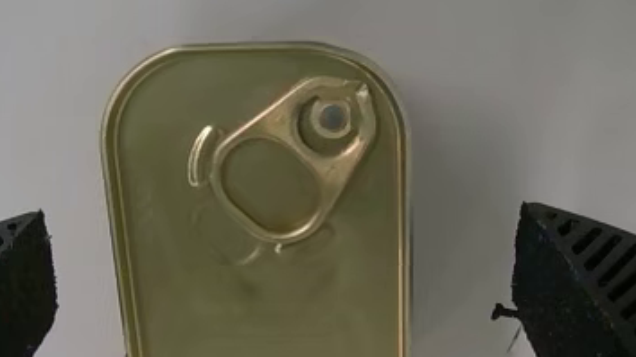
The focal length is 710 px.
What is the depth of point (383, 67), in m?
0.177
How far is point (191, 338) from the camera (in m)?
0.146
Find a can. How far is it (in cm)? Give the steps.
Pixel: (256, 156)
Edges: (119, 287), (408, 287)
Span in pixels = 408 - 119 = 289 px
Real span ≈ 5.8 cm
Depth = focal length · real span / span in pixels = 710 · 5.8 / 289 = 14.2 cm
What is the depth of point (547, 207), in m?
0.118
